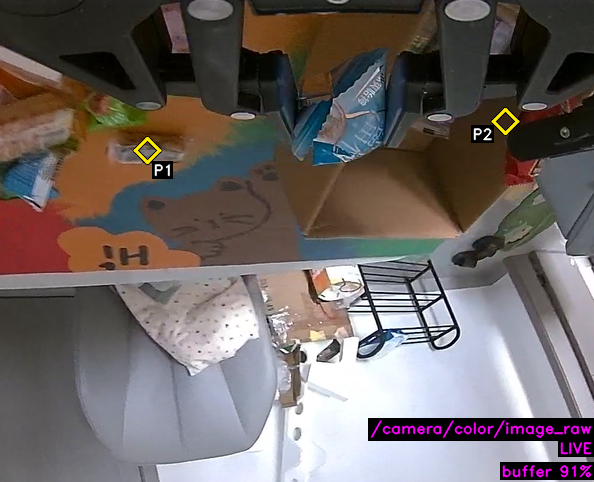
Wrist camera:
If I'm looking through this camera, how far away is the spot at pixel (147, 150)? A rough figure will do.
31 cm
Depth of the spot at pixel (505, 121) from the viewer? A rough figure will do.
31 cm
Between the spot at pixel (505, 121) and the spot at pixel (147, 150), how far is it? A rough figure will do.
28 cm
